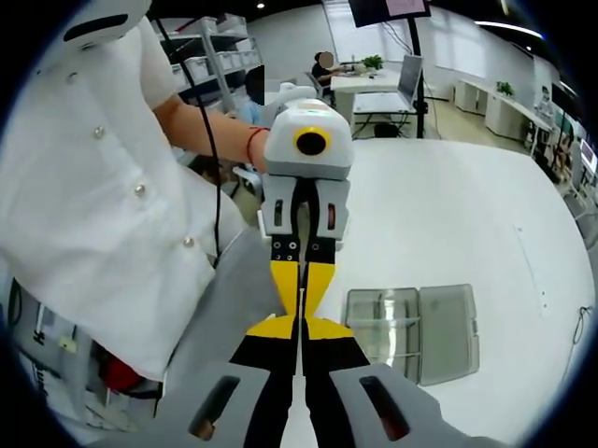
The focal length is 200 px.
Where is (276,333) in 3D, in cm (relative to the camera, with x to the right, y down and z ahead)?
(-1.1, 5.0, 8.4)

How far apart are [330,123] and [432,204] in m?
0.42

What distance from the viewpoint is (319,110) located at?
13.1cm

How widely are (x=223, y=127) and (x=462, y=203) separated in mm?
567

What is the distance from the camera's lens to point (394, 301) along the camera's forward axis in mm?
302

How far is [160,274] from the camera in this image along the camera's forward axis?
0.16m

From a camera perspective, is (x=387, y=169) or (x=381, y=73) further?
(x=381, y=73)

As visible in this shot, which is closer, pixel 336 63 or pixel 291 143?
pixel 291 143

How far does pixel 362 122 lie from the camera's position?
2.11 metres

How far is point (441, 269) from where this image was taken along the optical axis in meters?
0.31

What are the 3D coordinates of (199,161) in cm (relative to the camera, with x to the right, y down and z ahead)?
(-81.3, -55.0, 139.3)

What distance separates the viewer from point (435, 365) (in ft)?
0.62

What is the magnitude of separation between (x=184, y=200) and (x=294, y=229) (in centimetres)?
13.8

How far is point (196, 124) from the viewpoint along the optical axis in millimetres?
245

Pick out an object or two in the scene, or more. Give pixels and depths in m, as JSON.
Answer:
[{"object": "box", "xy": [412, 331], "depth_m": 0.246}]

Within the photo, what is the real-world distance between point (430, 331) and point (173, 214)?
384 mm

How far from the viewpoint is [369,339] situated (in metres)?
0.27

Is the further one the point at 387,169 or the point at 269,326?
the point at 387,169
